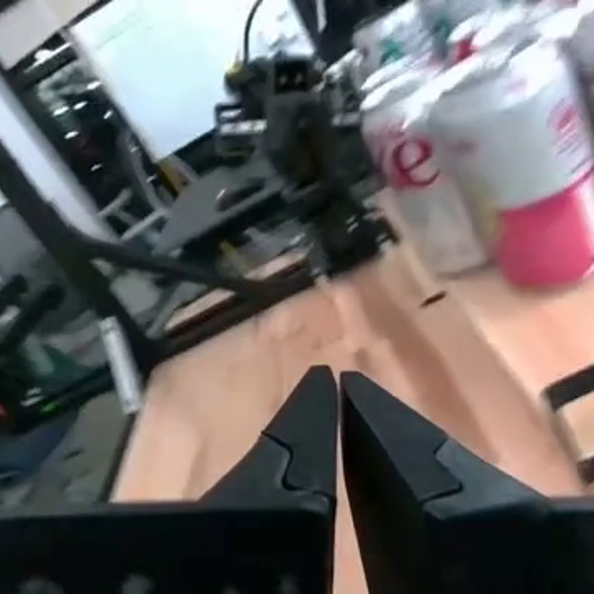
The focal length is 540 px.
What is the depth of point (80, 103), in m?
3.203
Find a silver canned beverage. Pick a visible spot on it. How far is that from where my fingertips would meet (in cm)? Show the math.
Where the fingertips would meet: pixel (348, 390), depth ≈ 10.9 cm
Silver canned beverage: pixel (391, 35), depth ≈ 39.2 cm
Forward = object depth - fingertip depth = 39.2 - 10.9 = 28.3 cm
Right of the fingertips ≈ 5.9 cm
Down from the fingertips ≈ -21.2 cm
Distance = √(forward² + right² + down²) = √(28.3² + 5.9² + (-21.2)²) = 35.8 cm
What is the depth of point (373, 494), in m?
0.078
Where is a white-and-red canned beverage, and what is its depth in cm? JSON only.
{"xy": [509, 117], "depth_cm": 24.5}
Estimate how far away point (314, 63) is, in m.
0.596
